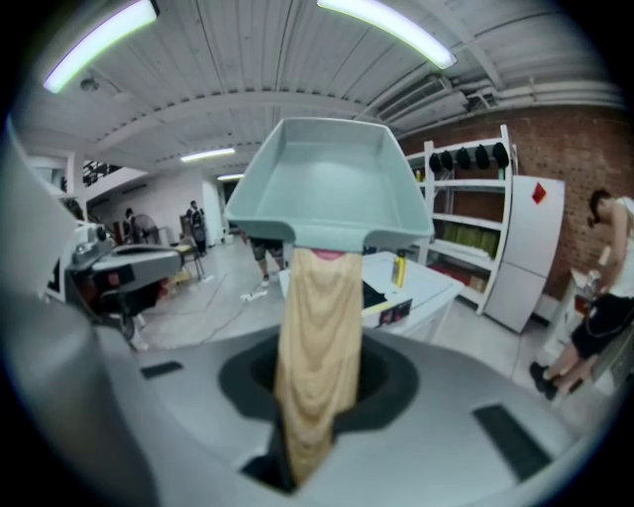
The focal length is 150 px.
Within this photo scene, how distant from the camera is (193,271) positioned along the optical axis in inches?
105.82

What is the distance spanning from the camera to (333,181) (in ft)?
0.514

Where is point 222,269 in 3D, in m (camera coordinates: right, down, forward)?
(-2.165, 0.447, 2.839)

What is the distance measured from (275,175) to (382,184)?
123 millimetres

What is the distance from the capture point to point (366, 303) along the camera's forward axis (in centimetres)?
42.5

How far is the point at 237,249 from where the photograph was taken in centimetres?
431.1

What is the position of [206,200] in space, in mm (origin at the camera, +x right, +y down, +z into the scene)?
(-4188, -1759, 4421)

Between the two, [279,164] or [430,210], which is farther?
[430,210]

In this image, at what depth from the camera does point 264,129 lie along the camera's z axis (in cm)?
261.7

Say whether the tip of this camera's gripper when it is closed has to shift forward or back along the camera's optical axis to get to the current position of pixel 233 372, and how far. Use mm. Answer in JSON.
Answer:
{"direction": "back", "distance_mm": 60}

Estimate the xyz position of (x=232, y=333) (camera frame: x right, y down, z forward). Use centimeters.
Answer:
(-95.3, 88.9, 130.4)

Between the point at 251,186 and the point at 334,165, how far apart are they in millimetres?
101

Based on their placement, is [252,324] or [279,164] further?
[252,324]

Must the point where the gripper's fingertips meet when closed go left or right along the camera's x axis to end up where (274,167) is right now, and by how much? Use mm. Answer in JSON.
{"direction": "left", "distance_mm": 48}

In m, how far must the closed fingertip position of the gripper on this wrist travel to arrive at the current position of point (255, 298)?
2.138

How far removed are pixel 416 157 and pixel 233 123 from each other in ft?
10.893

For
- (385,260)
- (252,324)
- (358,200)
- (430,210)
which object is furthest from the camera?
(430,210)

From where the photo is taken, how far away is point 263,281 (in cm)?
226.0

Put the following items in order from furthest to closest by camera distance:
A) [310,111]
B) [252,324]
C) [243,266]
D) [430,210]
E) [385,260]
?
[243,266] → [310,111] → [430,210] → [252,324] → [385,260]

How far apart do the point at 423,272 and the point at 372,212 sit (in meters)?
0.799

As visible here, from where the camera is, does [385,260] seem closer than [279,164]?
No

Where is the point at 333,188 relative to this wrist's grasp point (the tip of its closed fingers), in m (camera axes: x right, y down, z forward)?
(0.019, -0.119, 0.047)

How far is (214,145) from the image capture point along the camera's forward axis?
2.772 meters

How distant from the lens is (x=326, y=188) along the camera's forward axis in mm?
153

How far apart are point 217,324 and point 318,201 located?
1960 millimetres

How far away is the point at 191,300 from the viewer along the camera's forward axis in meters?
1.747

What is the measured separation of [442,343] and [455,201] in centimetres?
203.7
